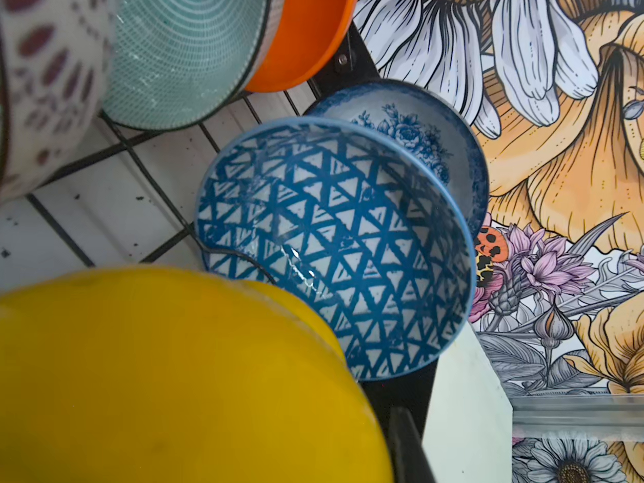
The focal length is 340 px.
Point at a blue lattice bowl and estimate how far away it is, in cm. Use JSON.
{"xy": [318, 198], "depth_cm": 17.8}
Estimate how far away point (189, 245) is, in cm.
15.1
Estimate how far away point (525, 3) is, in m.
0.28
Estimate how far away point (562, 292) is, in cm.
41.7
